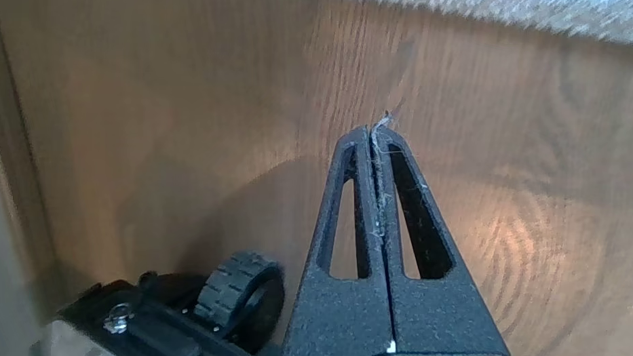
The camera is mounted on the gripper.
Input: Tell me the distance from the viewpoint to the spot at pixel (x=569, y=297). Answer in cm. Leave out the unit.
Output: 43.1
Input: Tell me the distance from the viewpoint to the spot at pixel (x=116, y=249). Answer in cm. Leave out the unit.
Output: 87.0
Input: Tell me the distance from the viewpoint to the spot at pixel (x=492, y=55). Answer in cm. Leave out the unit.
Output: 38.9
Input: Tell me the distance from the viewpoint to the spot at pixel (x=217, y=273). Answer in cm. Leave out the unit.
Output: 56.8
